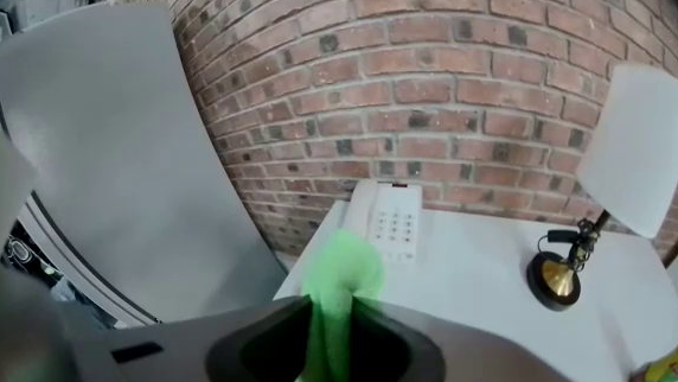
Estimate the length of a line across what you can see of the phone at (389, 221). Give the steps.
Real span ≈ 15.7 cm
Endpoints: (344, 217), (419, 225)
Apparent span = sqrt((419 - 344)^2 + (225 - 217)^2) = 75 px
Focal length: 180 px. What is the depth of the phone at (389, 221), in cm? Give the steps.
Depth = focal length * real span / apparent span = 180 * 15.7 / 75 = 37.7 cm
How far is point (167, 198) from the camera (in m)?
0.39
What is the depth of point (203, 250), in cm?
50.5
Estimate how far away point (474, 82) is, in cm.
24.2
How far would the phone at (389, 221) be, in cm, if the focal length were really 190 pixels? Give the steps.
Depth = focal length * real span / apparent span = 190 * 15.7 / 75 = 39.8 cm
